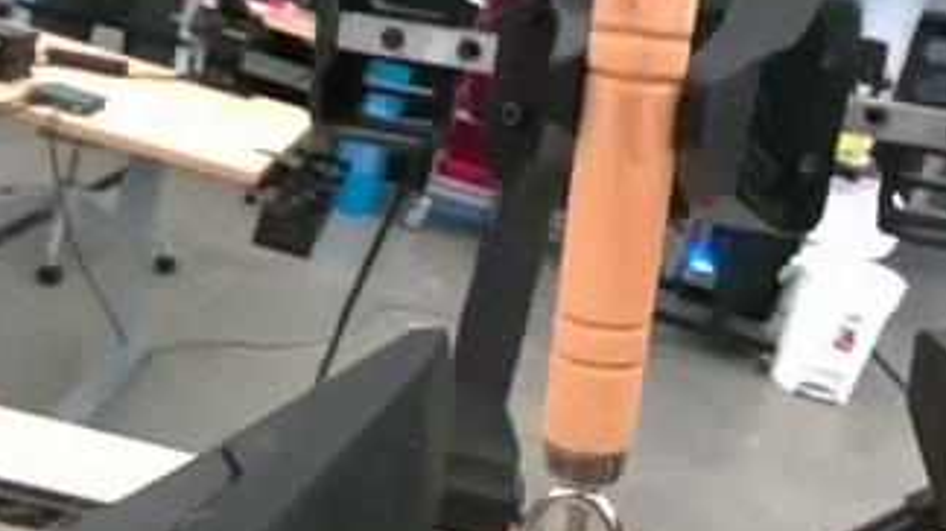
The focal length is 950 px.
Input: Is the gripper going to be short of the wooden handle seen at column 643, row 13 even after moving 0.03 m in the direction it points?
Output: Yep
